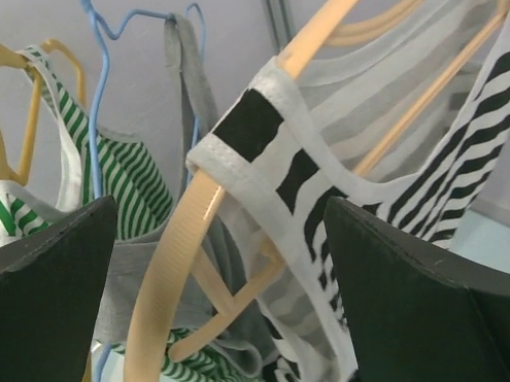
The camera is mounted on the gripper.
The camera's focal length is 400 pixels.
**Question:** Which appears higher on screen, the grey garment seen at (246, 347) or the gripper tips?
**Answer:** the gripper tips

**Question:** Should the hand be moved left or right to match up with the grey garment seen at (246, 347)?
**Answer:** right

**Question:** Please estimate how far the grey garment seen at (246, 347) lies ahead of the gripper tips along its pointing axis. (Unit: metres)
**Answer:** 0.022

